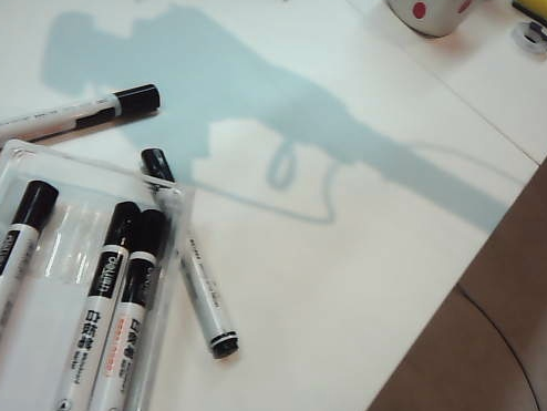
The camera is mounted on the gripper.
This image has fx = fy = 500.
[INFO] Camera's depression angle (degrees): 48
